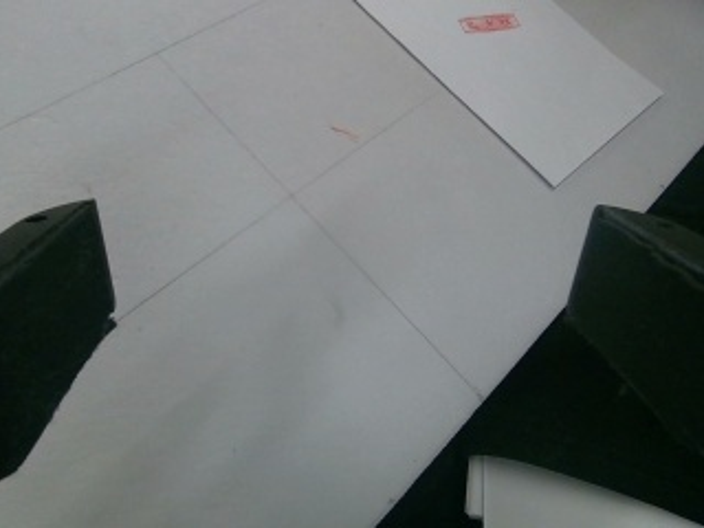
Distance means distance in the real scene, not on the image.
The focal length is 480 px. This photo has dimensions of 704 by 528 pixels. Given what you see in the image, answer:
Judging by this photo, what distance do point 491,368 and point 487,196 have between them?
0.252ft

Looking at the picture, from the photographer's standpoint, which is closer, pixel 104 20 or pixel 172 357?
pixel 172 357

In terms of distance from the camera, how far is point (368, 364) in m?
0.175

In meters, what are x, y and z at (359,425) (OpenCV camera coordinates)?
(0.002, 0.056, 0.166)

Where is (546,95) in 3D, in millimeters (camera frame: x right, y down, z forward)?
(99, -86, 253)

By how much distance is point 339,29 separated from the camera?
0.779 feet

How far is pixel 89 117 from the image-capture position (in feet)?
0.608

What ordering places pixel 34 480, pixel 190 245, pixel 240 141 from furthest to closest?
pixel 240 141, pixel 190 245, pixel 34 480

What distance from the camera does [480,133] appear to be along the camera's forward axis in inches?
9.17

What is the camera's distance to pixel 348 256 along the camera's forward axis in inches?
7.49

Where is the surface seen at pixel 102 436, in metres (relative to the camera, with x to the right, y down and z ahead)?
(-0.079, 0.055, 0.144)

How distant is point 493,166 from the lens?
22.7 centimetres

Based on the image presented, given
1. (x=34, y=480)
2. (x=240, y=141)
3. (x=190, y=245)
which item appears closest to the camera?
(x=34, y=480)

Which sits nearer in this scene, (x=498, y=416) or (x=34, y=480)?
(x=34, y=480)

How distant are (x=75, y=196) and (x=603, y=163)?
239mm

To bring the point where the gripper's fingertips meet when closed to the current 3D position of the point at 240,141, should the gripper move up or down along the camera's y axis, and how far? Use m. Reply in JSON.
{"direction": "up", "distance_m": 0.047}

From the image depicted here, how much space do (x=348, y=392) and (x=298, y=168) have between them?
94mm

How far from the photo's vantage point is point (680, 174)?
0.867 feet

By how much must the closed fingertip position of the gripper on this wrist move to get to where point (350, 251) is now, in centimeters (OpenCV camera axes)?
(0.4, 0.0, 8.4)

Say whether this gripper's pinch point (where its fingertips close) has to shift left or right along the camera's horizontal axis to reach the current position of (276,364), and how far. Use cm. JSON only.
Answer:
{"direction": "left", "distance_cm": 2.2}

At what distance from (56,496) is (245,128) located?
151mm

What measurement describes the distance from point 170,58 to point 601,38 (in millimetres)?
237

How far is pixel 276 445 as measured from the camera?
0.156 m

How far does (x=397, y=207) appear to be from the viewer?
0.672 feet

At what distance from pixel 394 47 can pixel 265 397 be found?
181 millimetres

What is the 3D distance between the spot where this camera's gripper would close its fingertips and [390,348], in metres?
0.083

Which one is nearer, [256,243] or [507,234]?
[256,243]
